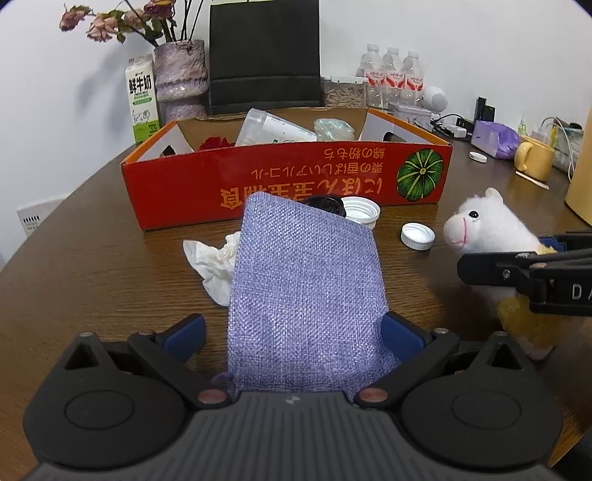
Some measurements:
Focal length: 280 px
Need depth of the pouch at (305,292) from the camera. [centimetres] 15.8
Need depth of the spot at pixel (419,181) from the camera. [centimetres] 26.6
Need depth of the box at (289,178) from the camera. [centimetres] 24.0
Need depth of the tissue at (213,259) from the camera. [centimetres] 16.3
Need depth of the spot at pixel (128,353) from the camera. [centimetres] 8.0
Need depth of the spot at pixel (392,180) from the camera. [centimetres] 25.9
